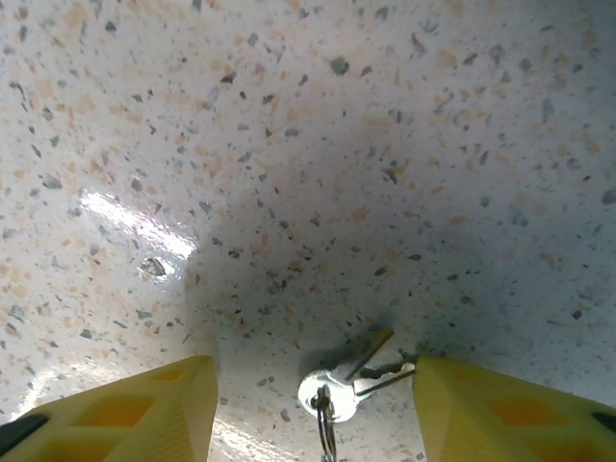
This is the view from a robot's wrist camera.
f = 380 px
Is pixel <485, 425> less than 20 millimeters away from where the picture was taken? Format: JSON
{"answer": false}
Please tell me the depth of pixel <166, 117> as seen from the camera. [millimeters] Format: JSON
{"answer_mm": 81}
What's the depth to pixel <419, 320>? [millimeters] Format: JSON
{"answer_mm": 90}
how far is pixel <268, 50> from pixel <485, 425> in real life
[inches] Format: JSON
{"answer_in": 3.1}
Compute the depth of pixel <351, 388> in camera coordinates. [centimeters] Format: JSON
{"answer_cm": 9.6}
